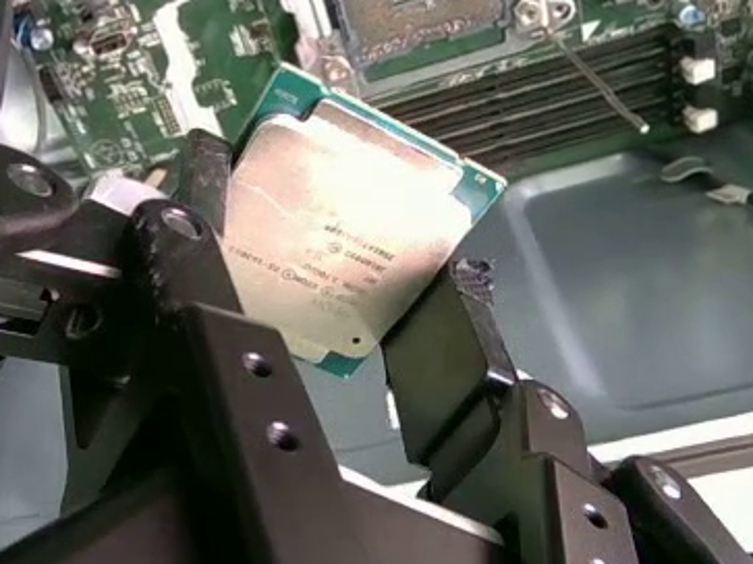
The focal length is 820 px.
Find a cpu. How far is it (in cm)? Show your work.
Position in the image: (345, 247)
Edges: (230, 176), (430, 282)
Apparent size = sqrt((430 - 230)^2 + (282 - 176)^2) = 226 px
Actual size ≈ 4.2 cm
Depth = focal length * actual size / apparent size = 820 * 4.2 / 226 = 15.2 cm
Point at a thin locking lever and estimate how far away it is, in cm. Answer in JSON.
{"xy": [612, 94], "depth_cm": 30.6}
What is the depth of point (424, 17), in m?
0.291
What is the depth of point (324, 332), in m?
0.158
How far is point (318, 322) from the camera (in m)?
0.156
